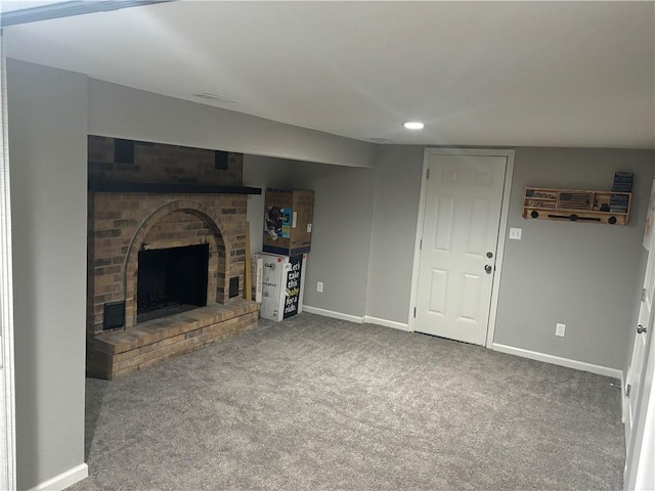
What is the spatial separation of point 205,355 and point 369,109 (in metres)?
2.58

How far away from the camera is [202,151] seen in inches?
175

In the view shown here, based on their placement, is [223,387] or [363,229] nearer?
[223,387]

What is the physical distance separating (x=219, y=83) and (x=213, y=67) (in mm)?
326

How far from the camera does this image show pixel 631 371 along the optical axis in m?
3.48

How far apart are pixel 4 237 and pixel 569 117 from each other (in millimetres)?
2768

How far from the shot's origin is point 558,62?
160cm

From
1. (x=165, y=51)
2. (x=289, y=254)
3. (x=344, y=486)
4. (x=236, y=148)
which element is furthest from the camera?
(x=289, y=254)

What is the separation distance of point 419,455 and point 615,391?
7.06 ft

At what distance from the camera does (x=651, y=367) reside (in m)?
2.06

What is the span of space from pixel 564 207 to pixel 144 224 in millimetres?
3609

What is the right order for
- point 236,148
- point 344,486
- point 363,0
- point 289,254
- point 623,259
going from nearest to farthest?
point 363,0 → point 344,486 → point 236,148 → point 623,259 → point 289,254

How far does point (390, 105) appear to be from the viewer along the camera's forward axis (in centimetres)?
261

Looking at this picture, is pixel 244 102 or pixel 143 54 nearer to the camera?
pixel 143 54

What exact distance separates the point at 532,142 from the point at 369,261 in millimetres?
2104

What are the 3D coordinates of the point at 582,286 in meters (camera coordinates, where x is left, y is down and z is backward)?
(-2.30, 0.37, -4.36)

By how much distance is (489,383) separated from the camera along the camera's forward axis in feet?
13.2

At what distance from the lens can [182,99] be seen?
2865 millimetres

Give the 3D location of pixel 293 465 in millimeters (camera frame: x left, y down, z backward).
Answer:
(192, 1235, -2715)

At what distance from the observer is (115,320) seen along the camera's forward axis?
12.5ft

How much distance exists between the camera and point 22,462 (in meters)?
2.25

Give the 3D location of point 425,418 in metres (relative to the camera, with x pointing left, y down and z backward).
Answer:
(-0.68, 1.20, -3.36)

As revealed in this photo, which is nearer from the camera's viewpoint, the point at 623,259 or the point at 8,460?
the point at 8,460
